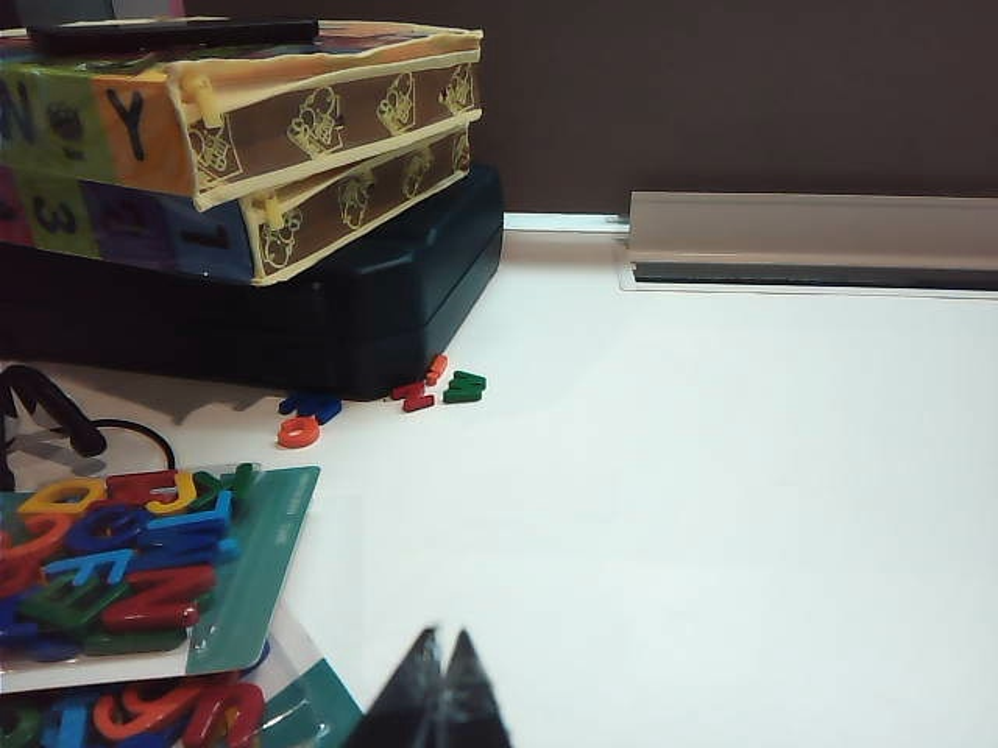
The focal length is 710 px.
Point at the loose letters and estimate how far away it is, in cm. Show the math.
Pixel: (467, 395)
Opposite edges: (445, 387), (485, 387)
Apparent size = 485 - 445 = 40 px
Physical size ≈ 2.6 cm
Distance = focal length × physical size / apparent size = 710 × 2.6 / 40 = 46.1 cm
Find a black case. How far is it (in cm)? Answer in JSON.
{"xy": [312, 306], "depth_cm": 40.7}
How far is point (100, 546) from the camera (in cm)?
27.7
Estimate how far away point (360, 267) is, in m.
0.404
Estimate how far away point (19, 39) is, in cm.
43.3
